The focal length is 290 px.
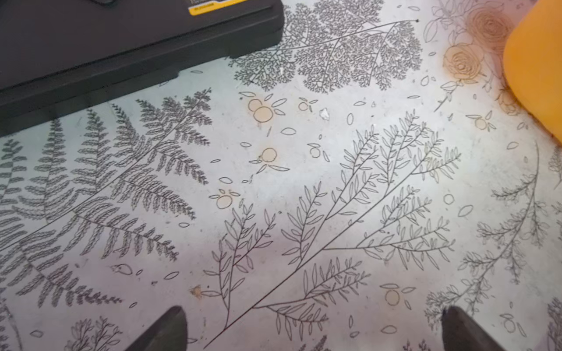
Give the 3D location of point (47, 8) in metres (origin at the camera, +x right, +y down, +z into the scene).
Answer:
(-0.120, -0.083, 0.164)

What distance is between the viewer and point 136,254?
0.520 ft

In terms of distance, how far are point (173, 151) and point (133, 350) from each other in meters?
0.10

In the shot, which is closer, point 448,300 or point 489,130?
point 448,300

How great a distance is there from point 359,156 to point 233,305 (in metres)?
0.10

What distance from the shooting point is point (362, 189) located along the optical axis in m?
0.17

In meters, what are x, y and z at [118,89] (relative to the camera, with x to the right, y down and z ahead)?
(-0.088, -0.046, 0.173)

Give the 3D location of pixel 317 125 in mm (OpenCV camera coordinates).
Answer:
(23, -28, 175)

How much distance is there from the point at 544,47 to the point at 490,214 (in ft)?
0.31

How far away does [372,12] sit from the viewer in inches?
7.70

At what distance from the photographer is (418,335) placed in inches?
5.78

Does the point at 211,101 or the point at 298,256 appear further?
the point at 211,101

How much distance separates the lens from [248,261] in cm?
15.7

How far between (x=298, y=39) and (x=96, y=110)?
12.4 cm

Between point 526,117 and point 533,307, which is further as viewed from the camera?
point 526,117

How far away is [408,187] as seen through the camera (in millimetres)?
165

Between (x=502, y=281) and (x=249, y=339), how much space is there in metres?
0.14

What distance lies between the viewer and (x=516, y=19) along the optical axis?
7.70 inches

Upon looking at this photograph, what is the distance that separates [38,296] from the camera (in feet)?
0.51

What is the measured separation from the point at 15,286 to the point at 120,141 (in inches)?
2.96

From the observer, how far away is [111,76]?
6.33 inches
